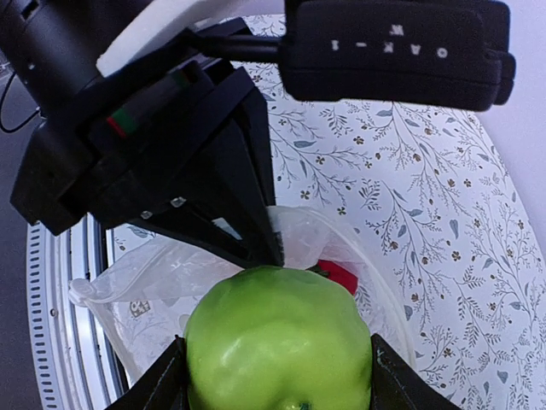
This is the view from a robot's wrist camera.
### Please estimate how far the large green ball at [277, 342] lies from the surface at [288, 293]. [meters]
~0.017 m

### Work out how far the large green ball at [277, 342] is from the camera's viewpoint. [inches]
~2.8 in

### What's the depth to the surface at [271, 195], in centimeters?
~11.5 cm

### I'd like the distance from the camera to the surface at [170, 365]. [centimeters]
~7.4 cm

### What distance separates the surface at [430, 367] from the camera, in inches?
~12.0 in

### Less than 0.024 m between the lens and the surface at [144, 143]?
Nope

